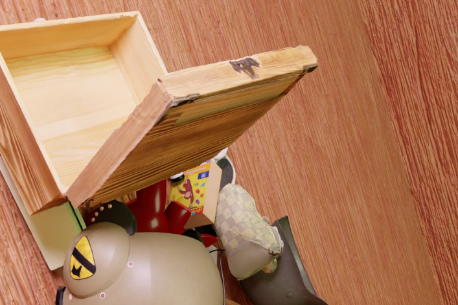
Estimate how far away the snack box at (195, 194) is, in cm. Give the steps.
Opposite edges: (202, 163), (201, 226)
Real span ≈ 12.5 cm
Span in the image = √((202 − 201)² + (226 − 163)²) = 63 px
Focal length ≈ 590 px
Depth = focal length × real span / span in the image = 590 × 12.5 / 63 = 117.1 cm
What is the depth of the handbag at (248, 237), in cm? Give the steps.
Opposite edges: (233, 183), (265, 272)
Real span ≈ 18.7 cm
Span in the image = √((265 − 233)² + (272 − 183)²) = 95 px
Depth = focal length × real span / span in the image = 590 × 18.7 / 95 = 116.1 cm
